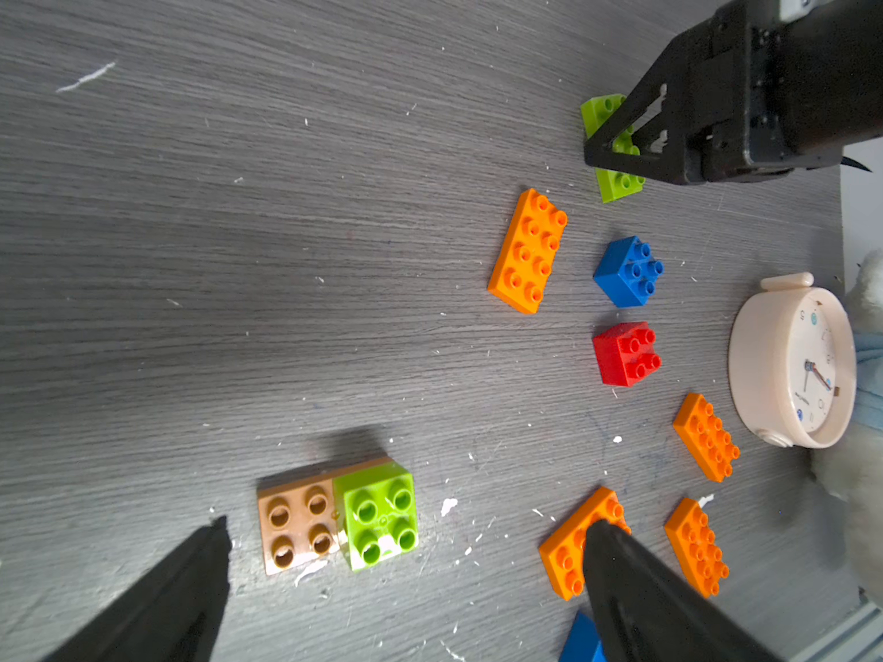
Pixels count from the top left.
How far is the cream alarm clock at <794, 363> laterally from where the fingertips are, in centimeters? 32.1 centimeters to the right
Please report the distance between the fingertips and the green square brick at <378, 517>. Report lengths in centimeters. ~7.2 centimeters
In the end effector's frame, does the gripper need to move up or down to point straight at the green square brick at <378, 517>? down
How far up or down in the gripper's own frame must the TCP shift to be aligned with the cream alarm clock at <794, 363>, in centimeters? 7.4 centimeters down
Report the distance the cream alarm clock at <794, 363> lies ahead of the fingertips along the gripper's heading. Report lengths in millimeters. ~204 millimeters
